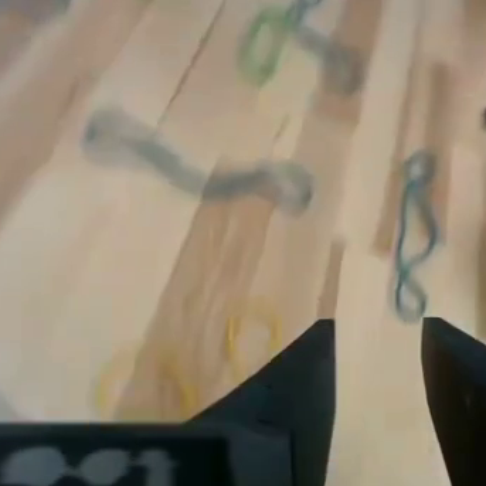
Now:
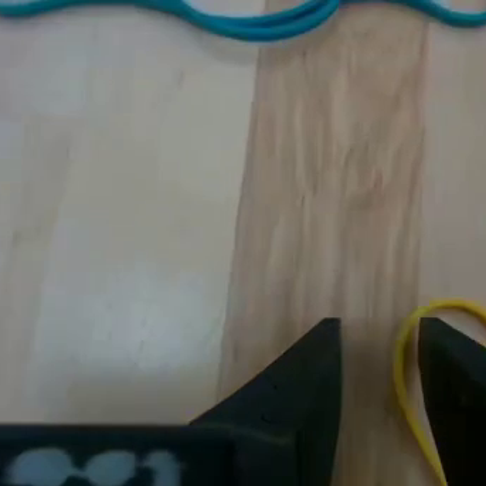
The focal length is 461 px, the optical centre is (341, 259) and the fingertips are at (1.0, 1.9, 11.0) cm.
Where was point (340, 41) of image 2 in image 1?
[234, 209]
